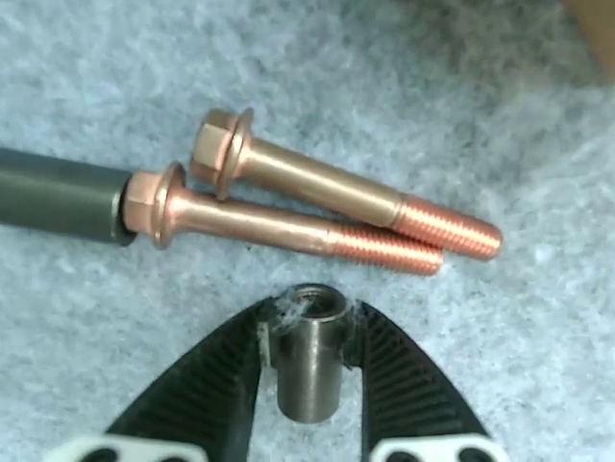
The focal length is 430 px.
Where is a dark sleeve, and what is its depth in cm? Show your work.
Pixel: (58, 197)
Opposite edges: (60, 232), (73, 161)
Apparent size = sqrt((73 - 60)^2 + (232 - 161)^2) = 72 px
Physical size ≈ 1.6 cm
Distance = focal length * physical size / apparent size = 430 * 1.6 / 72 = 9.6 cm
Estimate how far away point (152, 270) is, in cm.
11.6
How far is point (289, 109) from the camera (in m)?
0.10
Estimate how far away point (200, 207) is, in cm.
9.7
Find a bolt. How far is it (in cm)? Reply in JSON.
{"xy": [327, 189], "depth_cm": 9.6}
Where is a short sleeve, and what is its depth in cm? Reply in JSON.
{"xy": [307, 361], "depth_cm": 10.7}
